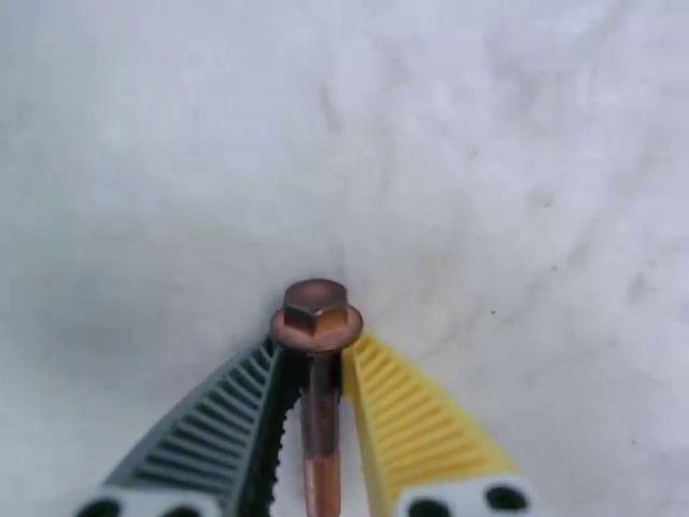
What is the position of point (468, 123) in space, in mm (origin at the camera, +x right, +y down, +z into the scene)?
(26, -29, 105)

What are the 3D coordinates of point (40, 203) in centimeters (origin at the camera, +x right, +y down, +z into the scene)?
(-6.9, -1.3, 11.0)

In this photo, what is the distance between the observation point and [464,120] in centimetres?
10.5

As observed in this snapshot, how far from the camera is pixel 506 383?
0.127 meters

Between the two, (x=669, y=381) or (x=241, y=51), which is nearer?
(x=241, y=51)

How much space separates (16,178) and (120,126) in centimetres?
2.7

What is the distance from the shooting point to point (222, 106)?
103 mm

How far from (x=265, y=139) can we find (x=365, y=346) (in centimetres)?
5.2

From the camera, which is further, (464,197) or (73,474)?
(73,474)

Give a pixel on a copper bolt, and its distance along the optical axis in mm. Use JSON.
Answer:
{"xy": [320, 401], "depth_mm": 117}

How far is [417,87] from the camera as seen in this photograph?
102 millimetres

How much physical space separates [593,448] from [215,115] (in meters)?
0.130

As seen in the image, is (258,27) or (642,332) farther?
(642,332)

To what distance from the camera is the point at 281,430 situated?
10.1cm

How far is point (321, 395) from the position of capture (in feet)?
0.381

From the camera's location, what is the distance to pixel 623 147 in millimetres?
107

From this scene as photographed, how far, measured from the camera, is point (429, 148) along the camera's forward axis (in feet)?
0.350

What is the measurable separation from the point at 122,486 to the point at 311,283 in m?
0.055
